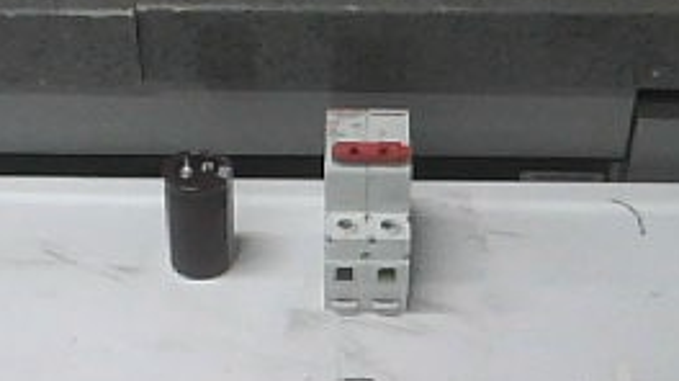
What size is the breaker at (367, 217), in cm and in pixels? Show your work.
Actual size ≈ 8.6 cm
Opposite edges: (367, 109), (367, 310)
Apparent size = 310 − 109 = 201 px
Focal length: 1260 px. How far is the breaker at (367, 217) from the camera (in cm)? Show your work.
Depth = focal length × actual size ÷ apparent size = 1260 × 8.6 ÷ 201 = 53.9 cm
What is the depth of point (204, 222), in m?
0.55
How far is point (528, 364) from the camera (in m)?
0.52
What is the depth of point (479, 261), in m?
0.57
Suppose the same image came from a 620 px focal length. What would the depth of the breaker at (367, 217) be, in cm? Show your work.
Depth = focal length × actual size ÷ apparent size = 620 × 8.6 ÷ 201 = 26.5 cm
